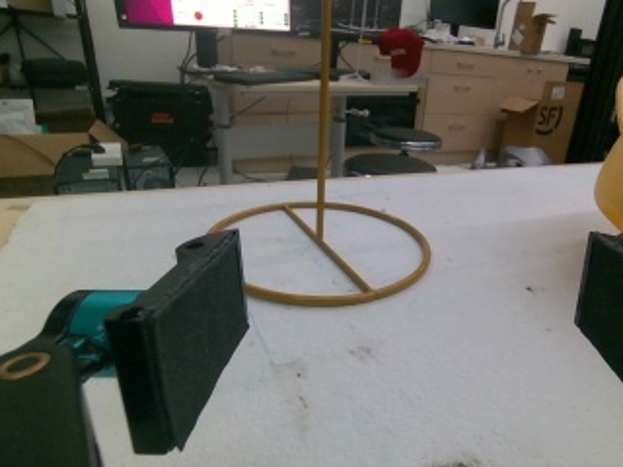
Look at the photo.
Prompt: Grasp planning: width of the hat located at [400, 41], in m?
Response: 0.19m.

Prompt: At what distance from the camera does the hat located at [400, 41] appear, in m?
Response: 1.72m.

